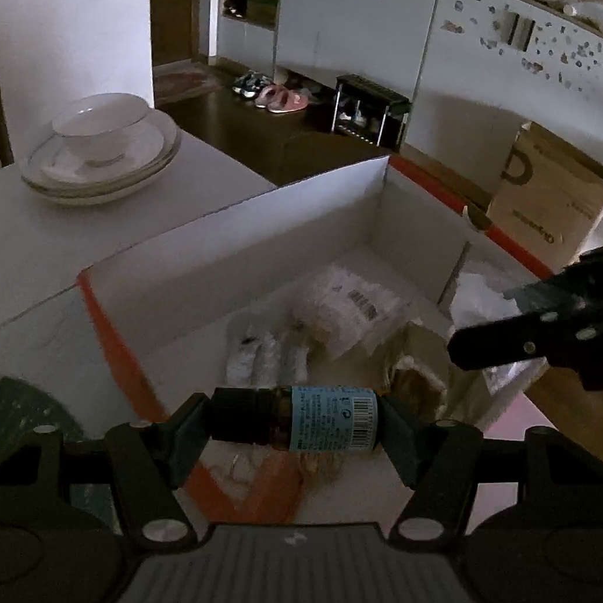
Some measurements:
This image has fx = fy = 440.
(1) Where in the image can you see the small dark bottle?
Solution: (298, 420)
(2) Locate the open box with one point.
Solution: (239, 236)
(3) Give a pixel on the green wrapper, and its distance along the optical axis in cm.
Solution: green wrapper not visible
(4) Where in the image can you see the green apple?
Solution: can't see any green apple
